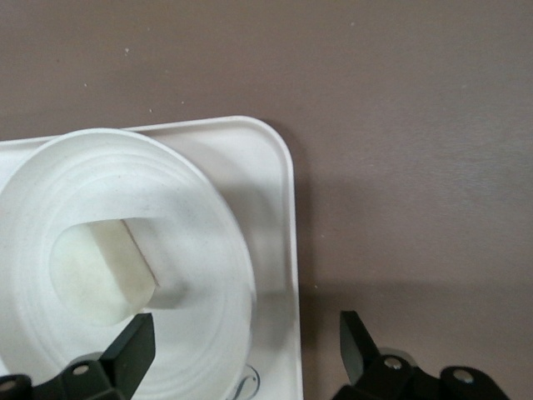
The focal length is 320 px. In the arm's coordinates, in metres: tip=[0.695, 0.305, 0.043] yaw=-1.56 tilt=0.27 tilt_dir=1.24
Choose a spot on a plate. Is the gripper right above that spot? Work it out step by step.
Plate: at (89, 175)
Where the gripper would land: (266, 295)
Offset right in the image: about -0.127 m
Offset up in the image: about 0.077 m
Image right, in the arm's axes = (cos(yaw), sin(yaw)) = (cos(-1.56), sin(-1.56)) = (0.011, -1.000)
Image up, in the arm's axes = (-sin(yaw), cos(yaw)) = (1.000, 0.011)
Move = offset right * image right + offset up * image up = -0.127 * (0.011, -1.000) + 0.077 * (1.000, 0.011) = (0.076, 0.128) m
Target = tip + move = (0.695, 0.305) + (0.076, 0.128) = (0.771, 0.433) m
Length of the move = sqrt(0.076^2 + 0.128^2) = 0.149 m
Lined up (within 0.02 m)? 0.149 >= 0.02, so no
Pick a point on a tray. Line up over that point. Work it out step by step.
Tray: at (239, 152)
Where the gripper would land: (266, 295)
Offset right in the image: about -0.016 m
Offset up in the image: about 0.089 m
Image right, in the arm's axes = (cos(yaw), sin(yaw)) = (cos(-1.56), sin(-1.56)) = (0.011, -1.000)
Image up, in the arm's axes = (-sin(yaw), cos(yaw)) = (1.000, 0.011)
Move = offset right * image right + offset up * image up = -0.016 * (0.011, -1.000) + 0.089 * (1.000, 0.011) = (0.089, 0.017) m
Target = tip + move = (0.695, 0.305) + (0.089, 0.017) = (0.784, 0.322) m
Length of the move = sqrt(0.089^2 + 0.017^2) = 0.091 m
Lined up before moving (within 0.02 m)? 0.091 >= 0.02, so no
